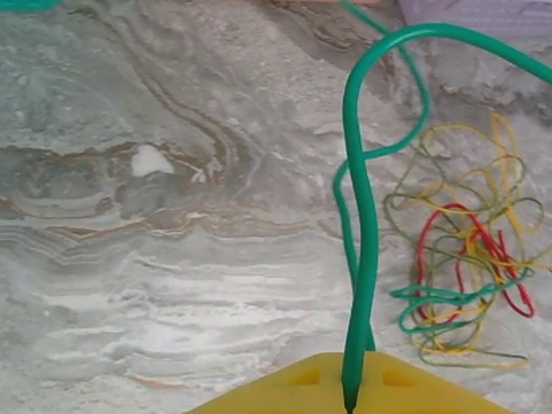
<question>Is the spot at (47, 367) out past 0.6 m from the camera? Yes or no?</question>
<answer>no</answer>
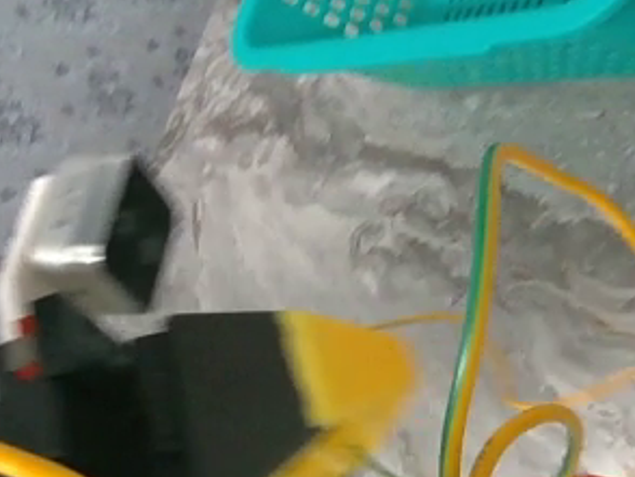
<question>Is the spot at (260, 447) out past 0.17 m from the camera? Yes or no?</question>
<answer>yes</answer>
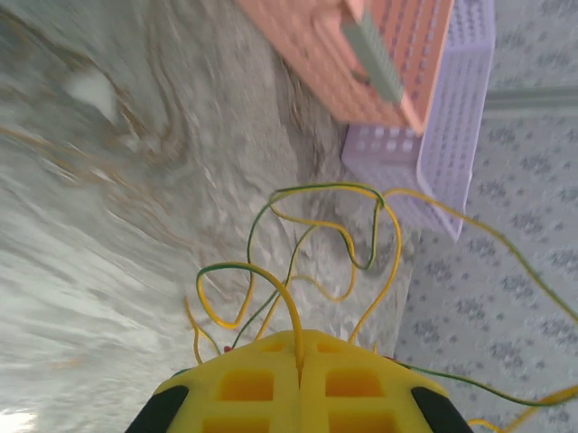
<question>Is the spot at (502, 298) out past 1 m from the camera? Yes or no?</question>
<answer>no</answer>
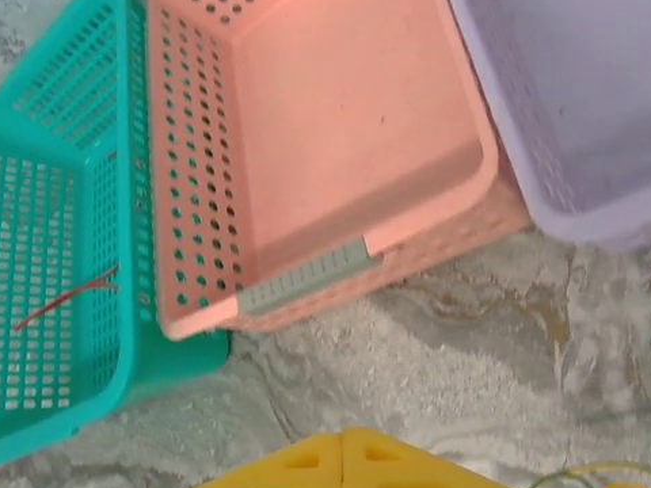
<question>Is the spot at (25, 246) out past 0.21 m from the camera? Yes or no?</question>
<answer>yes</answer>
